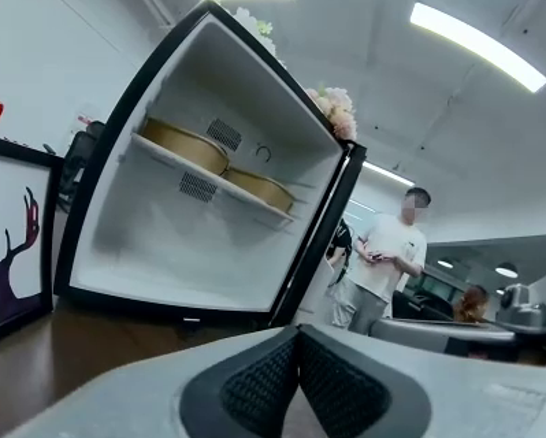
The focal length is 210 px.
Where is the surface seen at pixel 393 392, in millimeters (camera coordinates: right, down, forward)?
(35, 53, 45)

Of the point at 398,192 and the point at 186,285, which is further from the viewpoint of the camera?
the point at 398,192

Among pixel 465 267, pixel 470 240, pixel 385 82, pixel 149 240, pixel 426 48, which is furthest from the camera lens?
pixel 465 267

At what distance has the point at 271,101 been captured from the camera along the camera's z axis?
38.4 cm

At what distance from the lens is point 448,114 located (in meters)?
2.423

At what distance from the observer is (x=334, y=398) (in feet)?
0.222

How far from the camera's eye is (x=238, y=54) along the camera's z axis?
0.284 m

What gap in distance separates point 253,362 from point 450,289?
18.770 feet

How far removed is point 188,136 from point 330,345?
354 millimetres

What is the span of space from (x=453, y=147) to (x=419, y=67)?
1.800 meters

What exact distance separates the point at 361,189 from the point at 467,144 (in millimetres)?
2469

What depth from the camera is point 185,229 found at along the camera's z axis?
0.503m

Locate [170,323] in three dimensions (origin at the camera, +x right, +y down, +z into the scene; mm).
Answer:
(-183, 181, 326)

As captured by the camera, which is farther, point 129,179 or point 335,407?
point 129,179

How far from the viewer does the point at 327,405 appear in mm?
71

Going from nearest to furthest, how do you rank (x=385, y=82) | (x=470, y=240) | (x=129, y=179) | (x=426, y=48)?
(x=129, y=179), (x=426, y=48), (x=385, y=82), (x=470, y=240)

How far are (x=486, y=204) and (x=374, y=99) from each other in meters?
3.026

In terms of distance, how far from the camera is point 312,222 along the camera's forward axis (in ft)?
1.507

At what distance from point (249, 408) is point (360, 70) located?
383.3 centimetres

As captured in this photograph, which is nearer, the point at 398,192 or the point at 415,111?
the point at 415,111

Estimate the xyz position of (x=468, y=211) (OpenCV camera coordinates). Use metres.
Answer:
(4.048, -0.185, 3.198)

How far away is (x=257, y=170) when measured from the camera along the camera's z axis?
1.910 ft

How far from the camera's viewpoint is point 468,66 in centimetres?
155.8
